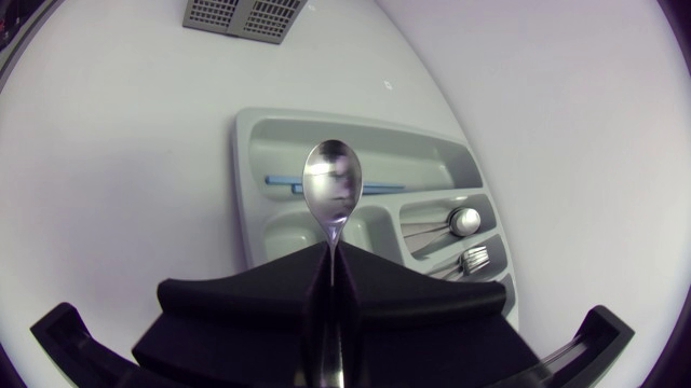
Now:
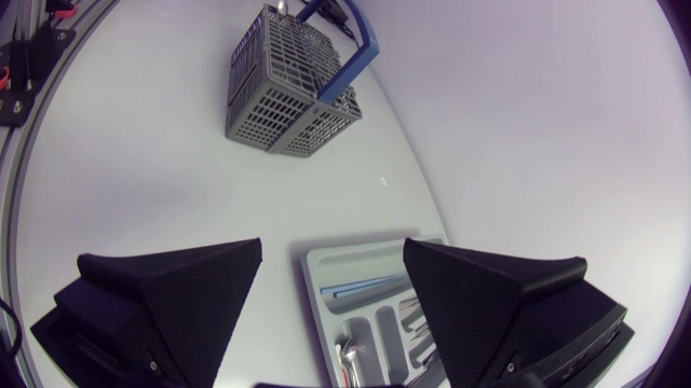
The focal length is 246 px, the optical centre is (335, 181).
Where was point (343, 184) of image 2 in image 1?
[327, 74]
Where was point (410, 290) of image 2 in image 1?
[422, 194]
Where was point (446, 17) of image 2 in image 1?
out of view
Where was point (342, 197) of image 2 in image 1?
[323, 84]
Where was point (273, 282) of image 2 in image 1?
[197, 156]
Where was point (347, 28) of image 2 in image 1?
out of view
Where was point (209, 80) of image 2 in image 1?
out of view
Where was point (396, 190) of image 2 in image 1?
[406, 98]
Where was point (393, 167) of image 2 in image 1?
[401, 78]
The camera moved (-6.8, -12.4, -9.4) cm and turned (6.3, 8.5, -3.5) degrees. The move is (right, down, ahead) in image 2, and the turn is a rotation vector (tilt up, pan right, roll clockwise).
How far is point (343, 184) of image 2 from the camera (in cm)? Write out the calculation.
In image 1: (327, 74)
Lens distortion: too large to triangulate
Depth ≈ 43.0 cm
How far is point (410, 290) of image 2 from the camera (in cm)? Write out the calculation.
In image 1: (422, 194)
Lens distortion: too large to triangulate
Depth ≈ 33.8 cm
